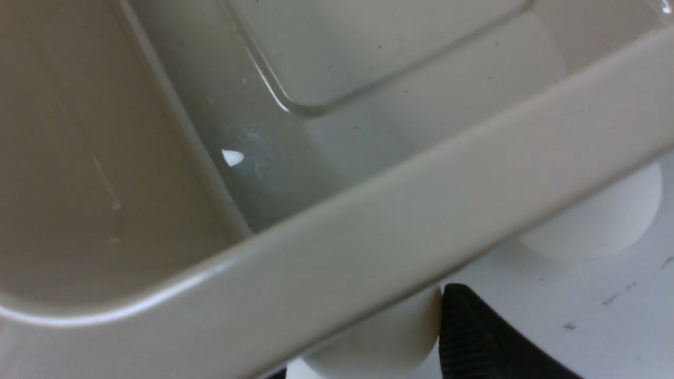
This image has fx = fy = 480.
The distance from the camera to the ball seen at column 379, row 337 is 10.4cm.
The range from the camera to the surface at column 494, row 23 is 16.1cm.
For the surface at column 369, row 169 versus the surface at column 508, row 331, closer to the camera is the surface at column 508, row 331.
Seen from the camera, the surface at column 283, row 211 lies at a depth of 14.3cm.
The distance from the camera to the surface at column 272, row 203 comes out to 14.4cm.
